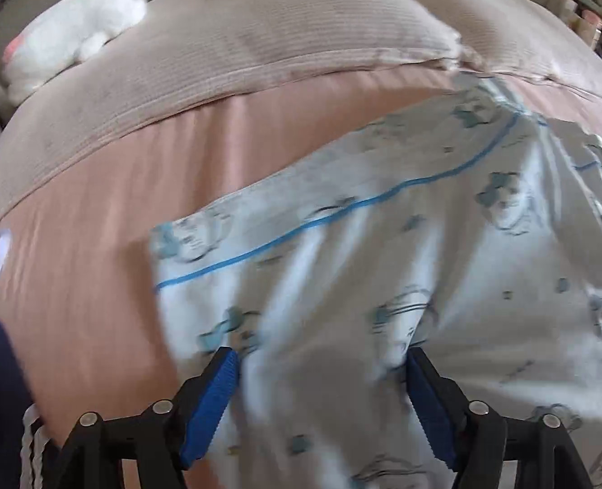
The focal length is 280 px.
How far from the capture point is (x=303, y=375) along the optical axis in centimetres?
9.3

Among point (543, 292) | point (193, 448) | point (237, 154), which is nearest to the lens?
point (193, 448)

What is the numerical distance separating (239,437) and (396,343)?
0.07 meters

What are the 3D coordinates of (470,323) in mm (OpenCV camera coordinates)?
(67, 30, 92)

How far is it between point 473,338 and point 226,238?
11.3 cm

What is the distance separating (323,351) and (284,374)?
0.02m

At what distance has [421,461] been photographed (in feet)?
0.23

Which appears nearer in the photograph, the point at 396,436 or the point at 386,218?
the point at 396,436

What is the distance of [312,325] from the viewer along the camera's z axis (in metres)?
0.10

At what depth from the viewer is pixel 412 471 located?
68 mm

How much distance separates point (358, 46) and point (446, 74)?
75 millimetres

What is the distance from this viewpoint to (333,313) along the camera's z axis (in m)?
0.10

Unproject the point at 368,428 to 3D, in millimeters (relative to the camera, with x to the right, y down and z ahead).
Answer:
(23, 64, 80)

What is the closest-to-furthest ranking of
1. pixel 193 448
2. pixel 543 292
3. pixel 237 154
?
pixel 193 448 < pixel 543 292 < pixel 237 154

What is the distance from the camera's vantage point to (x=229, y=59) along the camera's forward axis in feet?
0.56

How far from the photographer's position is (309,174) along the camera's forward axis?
5.15 inches

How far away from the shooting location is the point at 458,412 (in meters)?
0.06

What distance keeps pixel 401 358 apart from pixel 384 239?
0.05 metres

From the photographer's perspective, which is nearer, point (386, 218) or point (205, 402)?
point (205, 402)

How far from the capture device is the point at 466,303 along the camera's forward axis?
0.10 meters

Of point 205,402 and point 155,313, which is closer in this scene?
point 205,402

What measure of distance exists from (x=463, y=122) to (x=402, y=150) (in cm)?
5.1

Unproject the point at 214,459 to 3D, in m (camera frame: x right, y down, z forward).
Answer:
(-0.035, 0.081, 0.079)
